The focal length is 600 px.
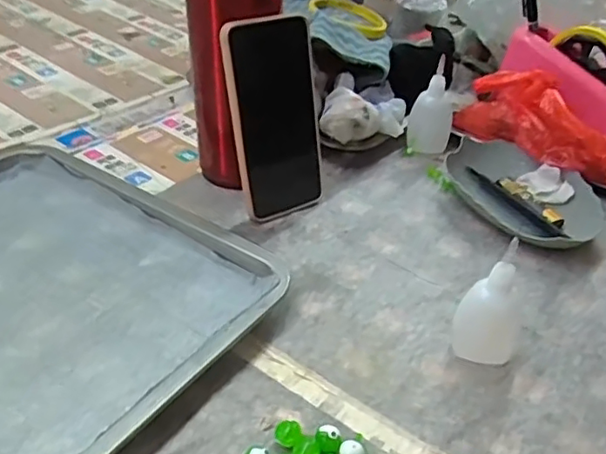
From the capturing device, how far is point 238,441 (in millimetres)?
355

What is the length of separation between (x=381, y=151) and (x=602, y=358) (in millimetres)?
304

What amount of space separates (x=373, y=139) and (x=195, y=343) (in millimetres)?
301

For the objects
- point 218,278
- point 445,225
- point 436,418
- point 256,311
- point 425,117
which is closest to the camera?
point 436,418

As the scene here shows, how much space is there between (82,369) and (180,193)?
0.21 meters

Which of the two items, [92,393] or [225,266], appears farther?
[225,266]

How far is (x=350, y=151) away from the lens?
60.6 cm

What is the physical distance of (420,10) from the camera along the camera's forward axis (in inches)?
30.58

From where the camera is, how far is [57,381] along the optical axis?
1.267 feet

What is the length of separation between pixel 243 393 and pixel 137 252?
16.3 centimetres

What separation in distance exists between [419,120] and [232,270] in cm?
27.8

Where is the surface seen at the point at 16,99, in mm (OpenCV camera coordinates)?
(-306, -136, 686)

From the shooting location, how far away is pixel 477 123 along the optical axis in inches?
25.02

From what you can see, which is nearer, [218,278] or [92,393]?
[92,393]

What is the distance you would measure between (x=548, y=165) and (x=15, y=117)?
0.54m

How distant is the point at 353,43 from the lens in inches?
25.07

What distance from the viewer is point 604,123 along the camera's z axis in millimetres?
614

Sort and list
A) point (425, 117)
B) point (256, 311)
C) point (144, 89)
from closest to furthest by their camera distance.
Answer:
point (256, 311)
point (425, 117)
point (144, 89)

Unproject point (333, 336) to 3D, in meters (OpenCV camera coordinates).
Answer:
(0.022, 0.078, 0.425)

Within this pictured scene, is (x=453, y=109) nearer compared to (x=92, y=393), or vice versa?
(x=92, y=393)

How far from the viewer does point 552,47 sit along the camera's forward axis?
62.7cm

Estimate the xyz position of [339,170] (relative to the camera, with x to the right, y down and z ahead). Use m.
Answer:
(0.038, -0.056, 0.608)

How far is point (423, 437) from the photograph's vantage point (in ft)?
1.18
